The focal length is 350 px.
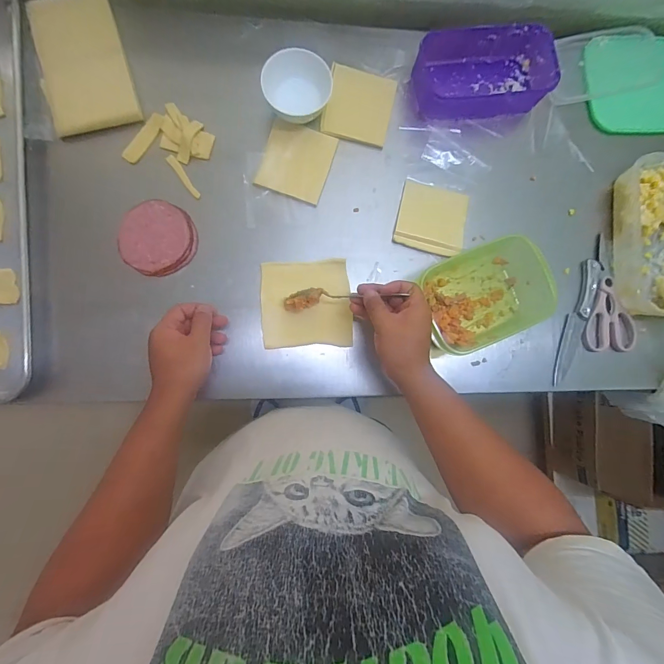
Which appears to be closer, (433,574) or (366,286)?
(433,574)

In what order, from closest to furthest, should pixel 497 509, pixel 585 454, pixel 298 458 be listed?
1. pixel 298 458
2. pixel 497 509
3. pixel 585 454

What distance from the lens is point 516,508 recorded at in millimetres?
365

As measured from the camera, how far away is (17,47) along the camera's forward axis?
0.50 metres

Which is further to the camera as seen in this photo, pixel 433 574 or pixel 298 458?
pixel 298 458

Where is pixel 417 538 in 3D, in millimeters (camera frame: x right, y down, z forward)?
(59, 142, 240)

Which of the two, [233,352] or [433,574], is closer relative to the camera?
[433,574]

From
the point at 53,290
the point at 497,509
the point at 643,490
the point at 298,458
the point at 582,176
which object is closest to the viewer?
the point at 298,458

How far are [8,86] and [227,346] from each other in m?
0.48

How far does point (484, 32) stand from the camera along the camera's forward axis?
21.68 inches

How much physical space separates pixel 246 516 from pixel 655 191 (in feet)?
2.41

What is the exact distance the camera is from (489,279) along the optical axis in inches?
21.77

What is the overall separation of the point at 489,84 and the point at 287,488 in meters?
0.67

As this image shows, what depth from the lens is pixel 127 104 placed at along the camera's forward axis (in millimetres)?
519

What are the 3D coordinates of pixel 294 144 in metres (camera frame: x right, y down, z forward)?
(-0.056, -0.285, 0.530)

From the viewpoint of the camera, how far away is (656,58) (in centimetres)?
58.9

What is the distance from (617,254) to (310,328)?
504 millimetres

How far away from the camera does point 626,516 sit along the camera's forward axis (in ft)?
4.39

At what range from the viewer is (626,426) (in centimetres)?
104.2

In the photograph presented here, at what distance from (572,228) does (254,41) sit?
0.58 metres

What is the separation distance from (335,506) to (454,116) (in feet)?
1.99

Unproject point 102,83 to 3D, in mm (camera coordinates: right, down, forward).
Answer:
(-337, -365, 512)

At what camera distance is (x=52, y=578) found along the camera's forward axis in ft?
1.11
